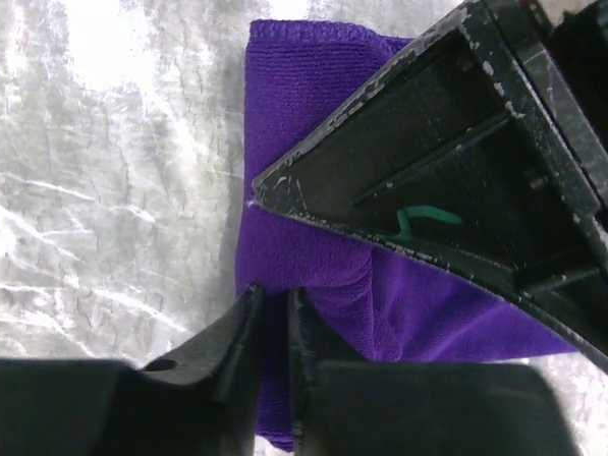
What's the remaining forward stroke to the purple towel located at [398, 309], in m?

~0.014 metres

